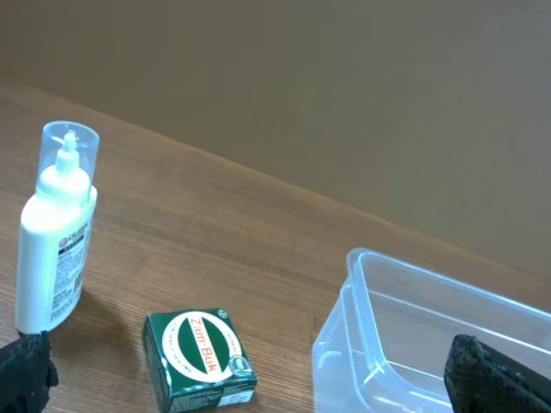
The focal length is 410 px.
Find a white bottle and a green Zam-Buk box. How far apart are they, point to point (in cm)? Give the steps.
White bottle: pixel (57, 210), depth ~ 22.9 cm
Green Zam-Buk box: pixel (204, 375), depth ~ 25.9 cm
Difference across the image ~ 13.0 cm
Depth difference = 25.9 - 22.9 = 3.0 cm
Total distance = sqrt(difference across the image**2 + depth difference**2) = sqrt(13.0**2 + 3.0**2) = 13.3 cm
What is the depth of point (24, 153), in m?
0.449
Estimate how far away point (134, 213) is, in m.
0.427
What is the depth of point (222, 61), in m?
0.560
